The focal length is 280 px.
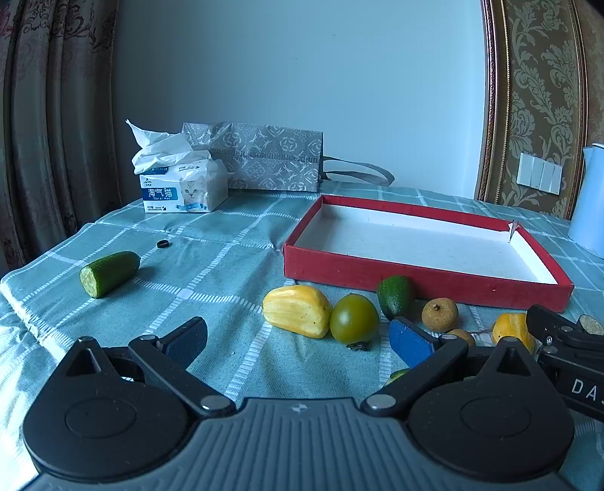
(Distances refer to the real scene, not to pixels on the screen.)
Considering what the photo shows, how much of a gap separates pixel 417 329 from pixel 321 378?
0.259ft

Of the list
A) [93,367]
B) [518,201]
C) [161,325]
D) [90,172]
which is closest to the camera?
[93,367]

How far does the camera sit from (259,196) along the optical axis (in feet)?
1.689

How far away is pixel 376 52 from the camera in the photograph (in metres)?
0.620

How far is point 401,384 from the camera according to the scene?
6.8 centimetres

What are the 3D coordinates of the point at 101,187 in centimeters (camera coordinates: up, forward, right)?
(23.5, 83.5, -72.3)

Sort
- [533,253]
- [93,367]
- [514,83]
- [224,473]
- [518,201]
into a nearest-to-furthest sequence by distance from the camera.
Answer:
[224,473] < [93,367] < [533,253] < [514,83] < [518,201]

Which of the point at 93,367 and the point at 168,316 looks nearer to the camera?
the point at 93,367

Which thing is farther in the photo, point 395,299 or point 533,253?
point 533,253

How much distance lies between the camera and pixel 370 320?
185 millimetres

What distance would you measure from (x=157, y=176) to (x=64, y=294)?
0.253 m

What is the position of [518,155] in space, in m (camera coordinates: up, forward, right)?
(0.265, 0.568, 0.600)

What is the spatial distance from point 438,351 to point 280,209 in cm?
38.2

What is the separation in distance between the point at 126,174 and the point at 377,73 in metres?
0.955

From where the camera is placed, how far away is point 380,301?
0.219m

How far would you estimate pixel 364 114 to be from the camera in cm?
70.8

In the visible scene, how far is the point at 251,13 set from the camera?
62.3 centimetres

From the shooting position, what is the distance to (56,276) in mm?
248

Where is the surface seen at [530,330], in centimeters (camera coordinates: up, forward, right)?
(-4.8, 12.5, 14.3)

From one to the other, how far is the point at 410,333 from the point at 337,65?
30.82 inches

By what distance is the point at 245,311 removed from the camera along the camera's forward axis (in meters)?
0.224

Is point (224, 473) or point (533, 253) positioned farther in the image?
point (533, 253)

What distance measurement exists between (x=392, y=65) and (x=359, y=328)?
29.66 inches
